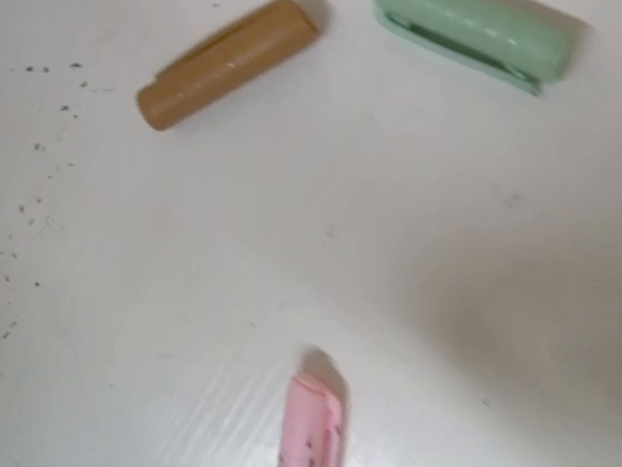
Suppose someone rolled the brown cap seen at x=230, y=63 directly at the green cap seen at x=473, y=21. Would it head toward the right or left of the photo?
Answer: right
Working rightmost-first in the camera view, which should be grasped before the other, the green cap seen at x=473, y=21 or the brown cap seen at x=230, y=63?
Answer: the green cap
